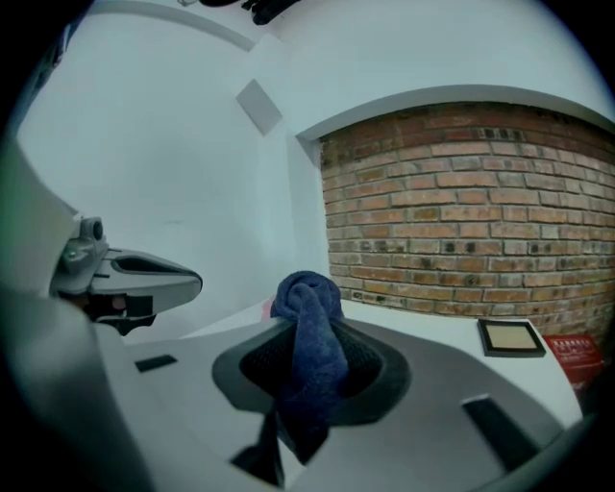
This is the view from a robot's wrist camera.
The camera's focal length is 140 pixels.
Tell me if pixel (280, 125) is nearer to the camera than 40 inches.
Yep
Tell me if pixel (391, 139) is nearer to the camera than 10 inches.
Nope
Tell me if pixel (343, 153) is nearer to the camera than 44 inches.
Yep
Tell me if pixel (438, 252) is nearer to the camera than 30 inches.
Yep
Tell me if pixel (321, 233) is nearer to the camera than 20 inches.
Nope
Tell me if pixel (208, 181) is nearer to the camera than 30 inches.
Yep
